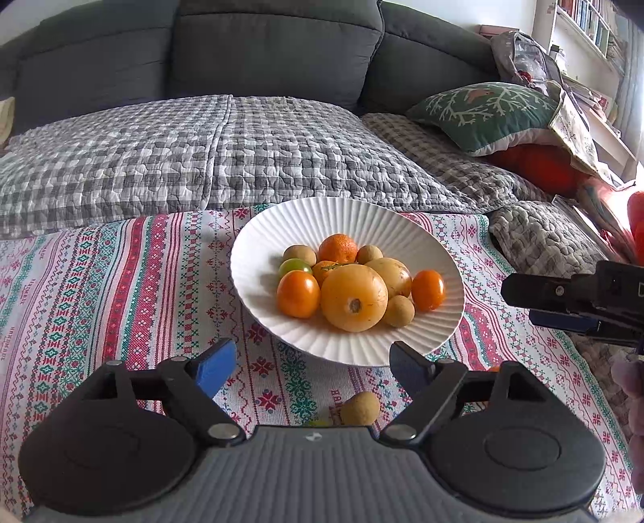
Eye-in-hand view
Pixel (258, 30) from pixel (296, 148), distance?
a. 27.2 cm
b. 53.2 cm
b
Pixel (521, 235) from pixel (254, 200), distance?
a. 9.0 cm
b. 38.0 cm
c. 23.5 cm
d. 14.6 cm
b
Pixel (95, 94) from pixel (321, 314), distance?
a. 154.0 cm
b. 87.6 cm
b
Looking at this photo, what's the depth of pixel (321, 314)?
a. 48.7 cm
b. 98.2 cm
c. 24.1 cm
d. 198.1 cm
c
